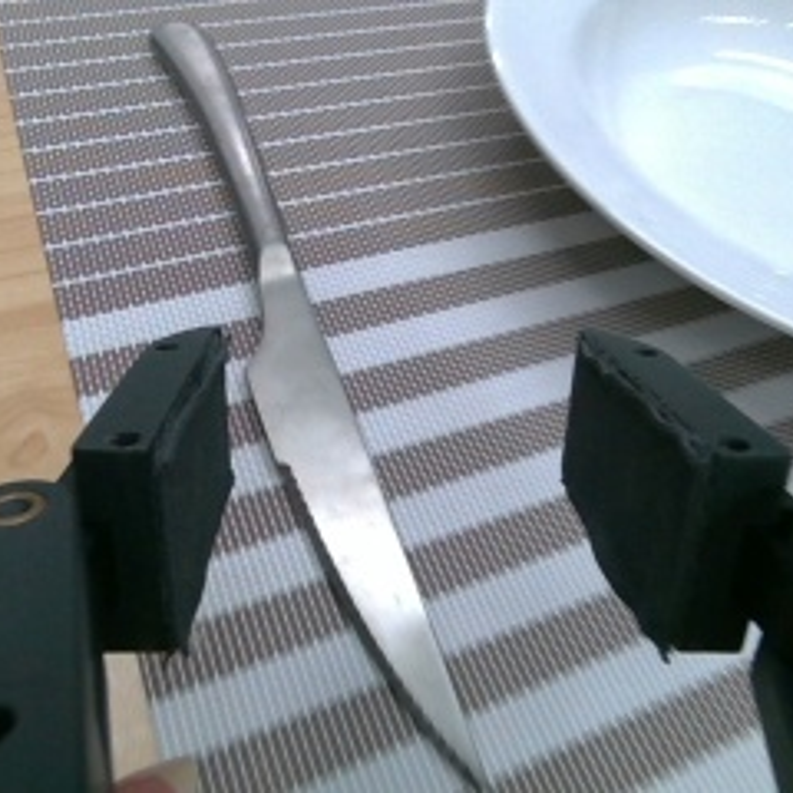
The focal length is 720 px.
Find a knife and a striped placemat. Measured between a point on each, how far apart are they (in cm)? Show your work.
Knife: at (292, 371), depth ≈ 16.8 cm
Striped placemat: at (464, 259), depth ≈ 19.8 cm
Gap across the image ≈ 5.5 cm
Depth gap = 19.8 - 16.8 = 3.0 cm
Straight-line distance = √(gap across the image² + depth gap²) = √(5.5² + 3.0²) = 6.3 cm
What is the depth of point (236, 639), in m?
0.138
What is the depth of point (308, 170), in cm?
21.1
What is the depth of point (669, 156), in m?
0.223
